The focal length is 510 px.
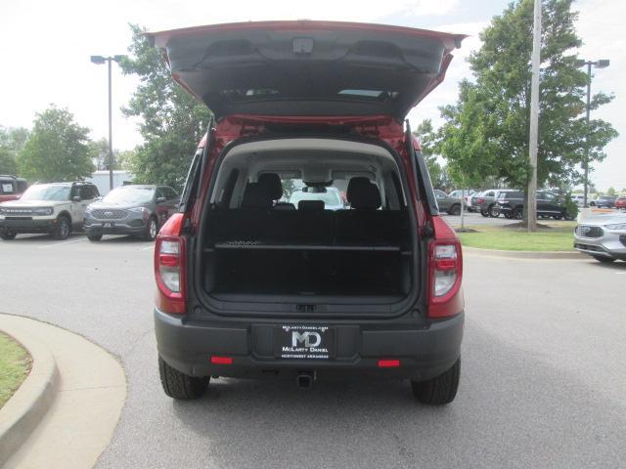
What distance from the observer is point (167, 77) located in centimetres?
2305

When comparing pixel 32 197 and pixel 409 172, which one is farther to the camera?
pixel 32 197

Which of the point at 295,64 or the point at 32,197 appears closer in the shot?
the point at 295,64

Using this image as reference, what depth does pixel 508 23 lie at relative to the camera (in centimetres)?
1938

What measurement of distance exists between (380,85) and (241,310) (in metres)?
1.71

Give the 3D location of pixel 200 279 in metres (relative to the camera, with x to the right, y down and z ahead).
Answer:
(-0.69, 0.28, 3.15)

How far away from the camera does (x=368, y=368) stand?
2969 mm

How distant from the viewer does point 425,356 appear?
2969 millimetres

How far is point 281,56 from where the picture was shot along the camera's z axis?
2.87 metres

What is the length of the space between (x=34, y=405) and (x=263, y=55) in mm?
2558

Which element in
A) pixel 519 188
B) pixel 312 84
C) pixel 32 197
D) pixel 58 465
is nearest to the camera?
pixel 58 465

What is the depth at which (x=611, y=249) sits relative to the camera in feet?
32.8

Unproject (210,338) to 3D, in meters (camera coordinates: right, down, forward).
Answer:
(-0.59, 0.60, 2.97)

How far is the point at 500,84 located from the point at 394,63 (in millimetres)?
18029

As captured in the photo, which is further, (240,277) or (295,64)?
(240,277)

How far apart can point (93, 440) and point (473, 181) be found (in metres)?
16.8

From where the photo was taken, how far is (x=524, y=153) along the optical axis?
18.6 m

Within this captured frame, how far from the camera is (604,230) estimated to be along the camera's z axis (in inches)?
400

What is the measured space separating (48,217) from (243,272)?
12.9 metres

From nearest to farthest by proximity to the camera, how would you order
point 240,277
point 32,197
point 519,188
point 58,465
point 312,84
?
point 58,465
point 312,84
point 240,277
point 32,197
point 519,188

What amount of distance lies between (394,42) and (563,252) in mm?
10834

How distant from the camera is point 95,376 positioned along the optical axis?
404 centimetres

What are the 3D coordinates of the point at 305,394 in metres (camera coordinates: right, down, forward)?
(-0.05, 1.17, 3.76)
